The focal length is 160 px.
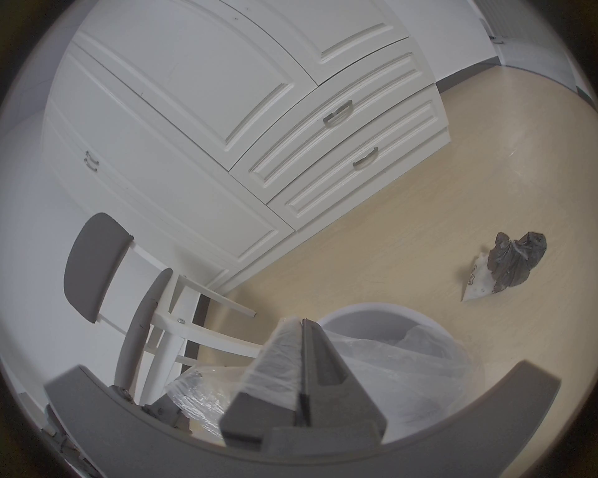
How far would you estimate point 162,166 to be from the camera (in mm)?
452

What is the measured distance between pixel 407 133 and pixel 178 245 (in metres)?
1.119

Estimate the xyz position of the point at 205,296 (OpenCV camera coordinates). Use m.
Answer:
(-0.758, 0.461, 1.150)

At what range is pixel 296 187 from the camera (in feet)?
1.878

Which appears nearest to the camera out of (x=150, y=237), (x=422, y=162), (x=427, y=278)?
(x=427, y=278)

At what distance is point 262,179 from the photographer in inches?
21.18

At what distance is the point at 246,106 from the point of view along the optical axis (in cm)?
38.2

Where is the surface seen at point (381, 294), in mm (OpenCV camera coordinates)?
(219, 147, 391)

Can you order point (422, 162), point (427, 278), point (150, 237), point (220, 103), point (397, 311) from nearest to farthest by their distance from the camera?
point (397, 311)
point (427, 278)
point (220, 103)
point (422, 162)
point (150, 237)

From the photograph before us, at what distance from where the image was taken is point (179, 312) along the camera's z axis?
0.916 metres

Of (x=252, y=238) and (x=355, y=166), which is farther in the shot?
(x=252, y=238)

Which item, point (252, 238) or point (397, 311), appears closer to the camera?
point (397, 311)

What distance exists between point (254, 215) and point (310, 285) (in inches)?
13.97

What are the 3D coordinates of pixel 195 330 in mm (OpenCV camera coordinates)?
(-189, 165, 238)

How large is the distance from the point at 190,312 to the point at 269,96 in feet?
4.387

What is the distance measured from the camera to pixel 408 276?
0.366 m

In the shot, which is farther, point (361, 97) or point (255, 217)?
point (255, 217)

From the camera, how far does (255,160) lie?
0.492m

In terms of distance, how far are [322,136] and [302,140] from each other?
66mm

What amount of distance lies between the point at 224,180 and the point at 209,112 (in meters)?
0.237

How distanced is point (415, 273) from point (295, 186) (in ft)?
1.548

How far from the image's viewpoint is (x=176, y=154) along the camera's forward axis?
43.8cm

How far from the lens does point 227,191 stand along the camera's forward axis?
0.556 meters
